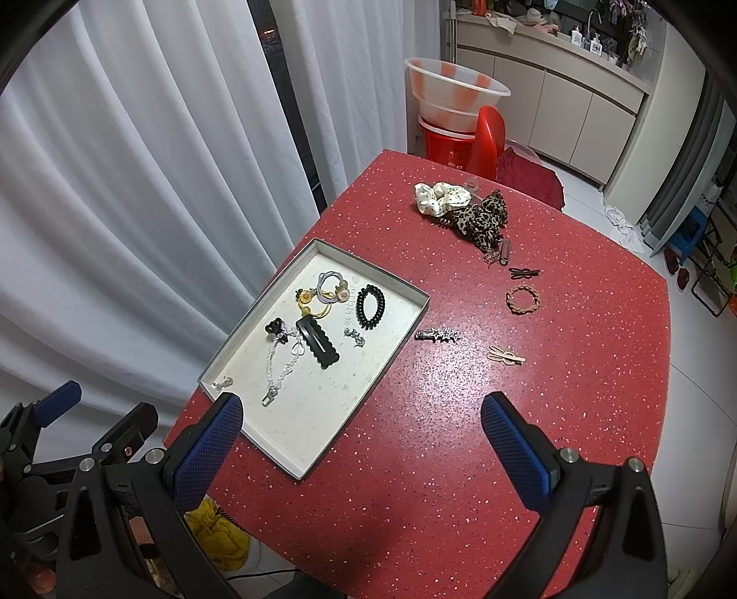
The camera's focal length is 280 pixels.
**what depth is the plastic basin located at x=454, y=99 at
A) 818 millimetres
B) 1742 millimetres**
A

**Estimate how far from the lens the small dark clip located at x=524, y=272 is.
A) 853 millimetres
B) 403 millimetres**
B

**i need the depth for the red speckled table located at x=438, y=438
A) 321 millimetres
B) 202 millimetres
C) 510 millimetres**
A

